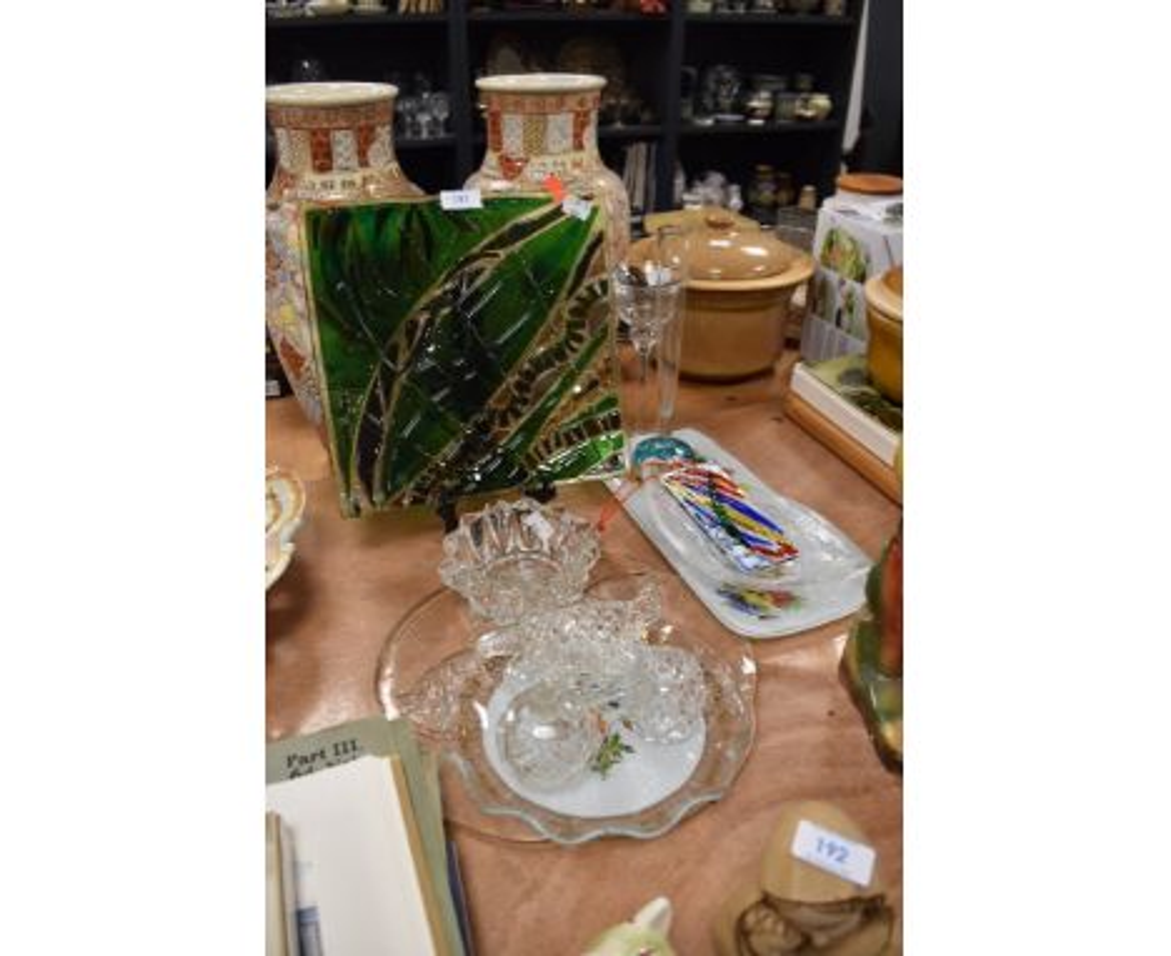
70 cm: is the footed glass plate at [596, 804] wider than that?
No
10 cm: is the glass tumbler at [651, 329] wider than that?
No
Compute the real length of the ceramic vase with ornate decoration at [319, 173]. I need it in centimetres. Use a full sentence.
The object referred to as the ceramic vase with ornate decoration at [319, 173] is roughly 31.9 cm long.
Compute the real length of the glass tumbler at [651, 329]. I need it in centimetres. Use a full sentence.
The overall length of the glass tumbler at [651, 329] works out to 25.0 cm.
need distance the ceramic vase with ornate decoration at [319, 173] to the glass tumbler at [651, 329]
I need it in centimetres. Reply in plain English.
Straight-line distance, the ceramic vase with ornate decoration at [319, 173] to the glass tumbler at [651, 329]: 39.2 cm.
